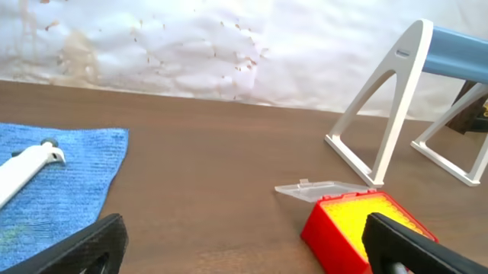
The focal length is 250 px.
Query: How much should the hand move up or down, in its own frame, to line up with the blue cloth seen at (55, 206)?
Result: Down 11.4 cm
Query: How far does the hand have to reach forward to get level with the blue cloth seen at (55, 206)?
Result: 12.4 cm
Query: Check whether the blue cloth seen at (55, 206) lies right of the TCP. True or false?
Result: False
